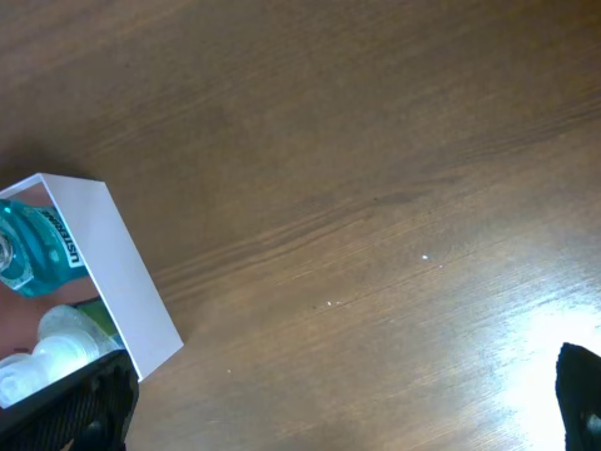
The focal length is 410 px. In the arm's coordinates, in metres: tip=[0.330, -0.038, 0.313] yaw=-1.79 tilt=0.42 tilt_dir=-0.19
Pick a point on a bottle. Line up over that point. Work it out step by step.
Bottle: at (15, 248)
Spot straight below the gripper: (335, 256)
Offset right in the image ~ -0.226 m
Offset up in the image ~ 0.014 m
Image right, in the arm's axes = (cos(yaw), sin(yaw)) = (cos(-1.79), sin(-1.79)) = (-0.217, -0.976)
Image up, in the arm's axes = (-sin(yaw), cos(yaw)) = (0.976, -0.217)
Move = offset right * image right + offset up * image up = -0.226 * (-0.217, -0.976) + 0.014 * (0.976, -0.217) = (0.063, 0.218) m
New position = tip + move = (0.330, -0.038) + (0.063, 0.218) = (0.393, 0.180) m
Distance to move = sqrt(0.063**2 + 0.218**2) = 0.227 m
Lined up to begin with (within 0.02 m)? 0.227 >= 0.02, so no
